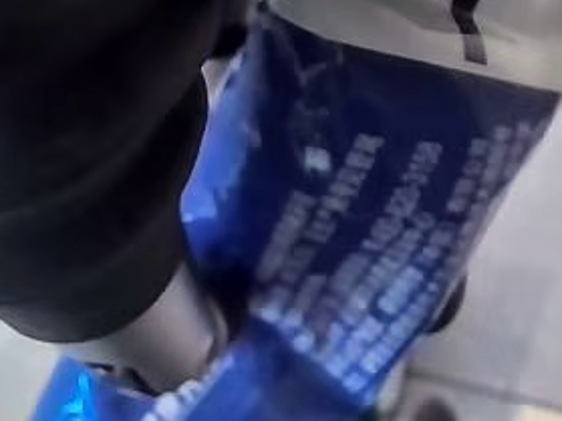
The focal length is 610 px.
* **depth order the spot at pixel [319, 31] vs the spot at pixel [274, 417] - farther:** The spot at pixel [274, 417]
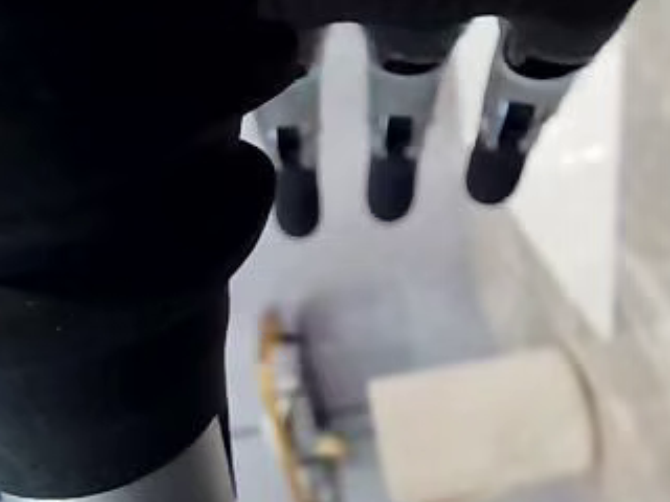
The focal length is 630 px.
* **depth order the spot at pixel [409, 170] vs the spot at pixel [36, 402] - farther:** The spot at pixel [409, 170]
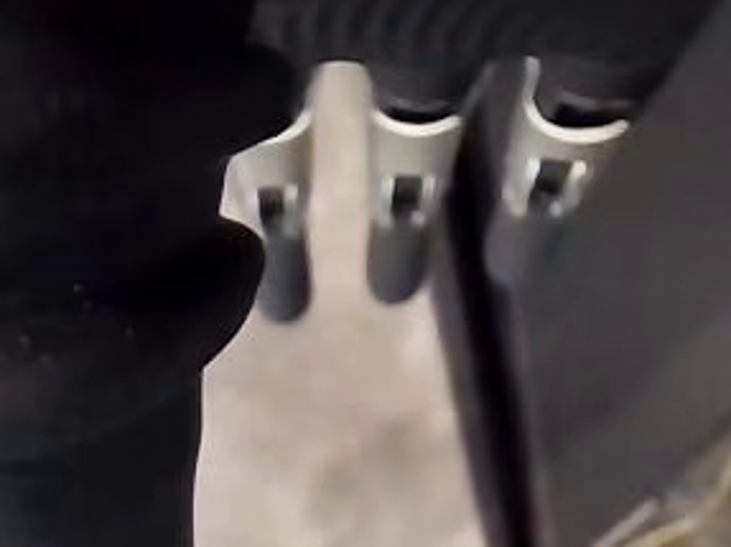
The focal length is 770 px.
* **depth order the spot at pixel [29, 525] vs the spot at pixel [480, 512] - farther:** The spot at pixel [480, 512]
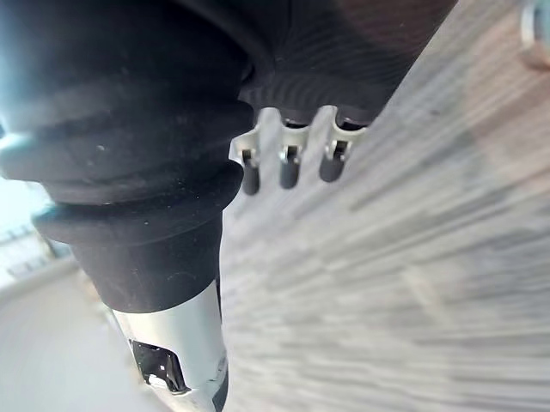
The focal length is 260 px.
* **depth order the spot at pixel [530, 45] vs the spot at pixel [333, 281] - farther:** The spot at pixel [333, 281]
